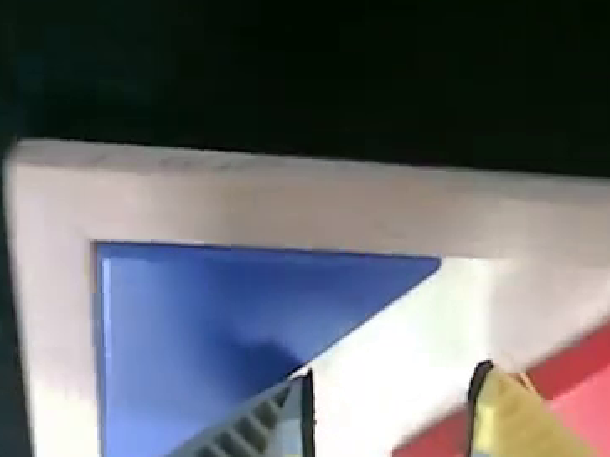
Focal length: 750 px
What's the z-distance of the spot at pixel (441, 41) from the camera (cm)? Answer: 11.2 centimetres
At what distance from the camera does the spot at pixel (359, 69) appear (cm)? Answer: 11.3 centimetres
What depth does the camera see the spot at pixel (302, 112) at (cm)? Answer: 11.4 centimetres
The spot at pixel (136, 56) — depth (cm)? Answer: 10.9 centimetres
How far is the spot at pixel (136, 56) away from the spot at pixel (25, 421) (cm)? Answer: 6.6 centimetres
